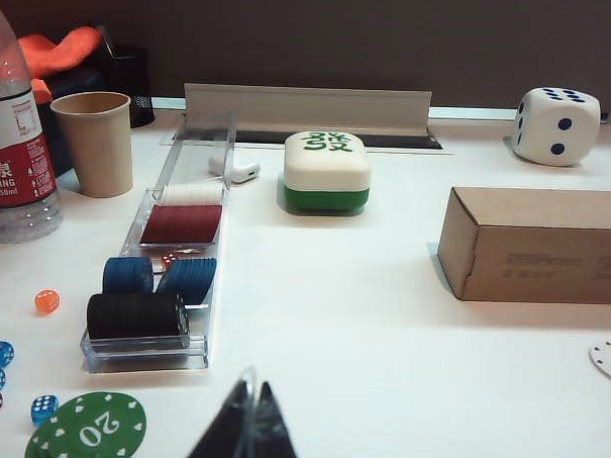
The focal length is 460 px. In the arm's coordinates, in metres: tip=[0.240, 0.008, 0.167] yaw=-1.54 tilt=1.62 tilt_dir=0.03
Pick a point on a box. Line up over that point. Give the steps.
Box: at (515, 245)
Spot straight below the gripper: below the image
Offset right in the image ~ 0.163 m
Offset up in the image ~ 0.218 m
Image right, in the arm's axes = (cos(yaw), sin(yaw)) = (cos(-1.54), sin(-1.54)) = (0.031, -1.000)
Image up, in the arm's axes = (-sin(yaw), cos(yaw)) = (1.000, 0.031)
Move = offset right * image right + offset up * image up = 0.163 * (0.031, -1.000) + 0.218 * (1.000, 0.031) = (0.223, -0.156) m
Target = tip + move = (0.240, 0.008) + (0.223, -0.156) = (0.463, -0.148) m
Length of the move = sqrt(0.223**2 + (-0.156)**2) = 0.272 m
Already lined up (within 0.02 m)? 0.272 >= 0.02, so no
